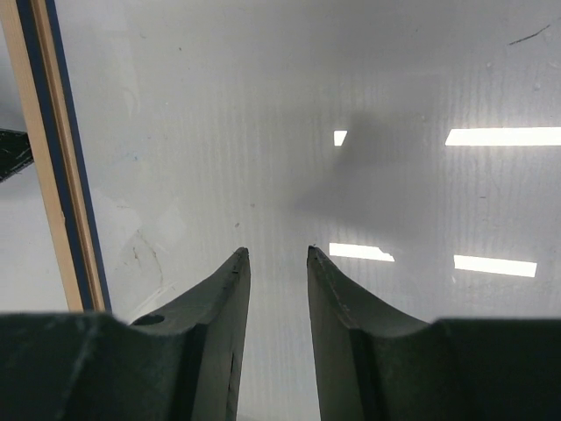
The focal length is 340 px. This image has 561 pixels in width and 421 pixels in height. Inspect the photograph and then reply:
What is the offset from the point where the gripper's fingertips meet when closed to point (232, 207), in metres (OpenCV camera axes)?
(-0.026, -0.021, 0.052)

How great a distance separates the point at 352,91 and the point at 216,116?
75mm

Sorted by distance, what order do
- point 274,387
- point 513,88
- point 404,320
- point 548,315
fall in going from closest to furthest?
point 404,320 → point 513,88 → point 548,315 → point 274,387

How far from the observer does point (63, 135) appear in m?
0.216

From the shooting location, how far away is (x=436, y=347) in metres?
0.032

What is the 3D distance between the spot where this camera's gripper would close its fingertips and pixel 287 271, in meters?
0.056

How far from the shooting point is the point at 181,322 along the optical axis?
0.235 feet

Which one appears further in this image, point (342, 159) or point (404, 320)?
point (342, 159)

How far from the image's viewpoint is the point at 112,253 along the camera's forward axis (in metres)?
0.248

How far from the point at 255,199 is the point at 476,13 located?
132 mm

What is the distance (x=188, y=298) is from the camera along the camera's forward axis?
90 mm

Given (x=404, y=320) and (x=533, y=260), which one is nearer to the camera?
(x=404, y=320)

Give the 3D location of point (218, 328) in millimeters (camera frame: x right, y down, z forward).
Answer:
(-13, 24, 72)

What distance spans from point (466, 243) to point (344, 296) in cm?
10.4

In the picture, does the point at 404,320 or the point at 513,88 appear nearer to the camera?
the point at 404,320

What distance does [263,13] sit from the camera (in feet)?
0.540

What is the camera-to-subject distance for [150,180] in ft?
0.709

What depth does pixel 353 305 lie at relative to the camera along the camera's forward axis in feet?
0.276

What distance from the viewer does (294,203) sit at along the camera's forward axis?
0.188 metres

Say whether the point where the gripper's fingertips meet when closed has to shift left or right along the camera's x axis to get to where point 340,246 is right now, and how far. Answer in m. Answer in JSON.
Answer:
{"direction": "right", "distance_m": 0.035}

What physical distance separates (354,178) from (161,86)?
0.395 ft

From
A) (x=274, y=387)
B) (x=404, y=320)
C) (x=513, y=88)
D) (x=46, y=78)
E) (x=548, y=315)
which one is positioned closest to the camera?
(x=404, y=320)

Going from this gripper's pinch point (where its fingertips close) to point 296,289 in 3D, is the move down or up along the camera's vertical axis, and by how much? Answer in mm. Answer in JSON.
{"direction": "down", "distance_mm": 28}

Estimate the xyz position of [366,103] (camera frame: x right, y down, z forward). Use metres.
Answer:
(0.042, -0.052, 0.160)

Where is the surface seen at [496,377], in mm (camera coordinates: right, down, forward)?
(20, 15, 30)

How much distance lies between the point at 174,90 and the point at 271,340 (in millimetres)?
167

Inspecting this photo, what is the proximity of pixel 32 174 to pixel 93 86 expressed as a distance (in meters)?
0.095
